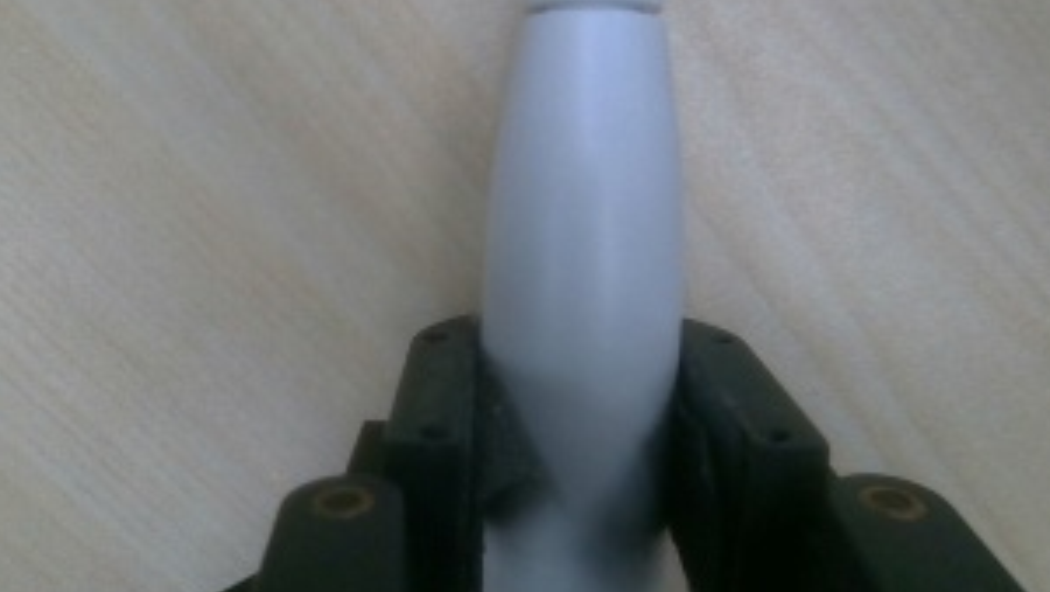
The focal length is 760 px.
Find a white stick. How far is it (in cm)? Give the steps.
Location: (579, 313)
Endpoints: (484, 324), (676, 326)
Span in the image = sqrt((676 - 484)^2 + (326 - 324)^2) = 192 px
Actual span: about 2.1 cm
Depth = focal length * actual span / span in the image = 760 * 2.1 / 192 = 8.3 cm
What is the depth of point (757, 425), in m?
0.072
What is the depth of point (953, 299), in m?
0.113
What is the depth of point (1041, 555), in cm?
12.3
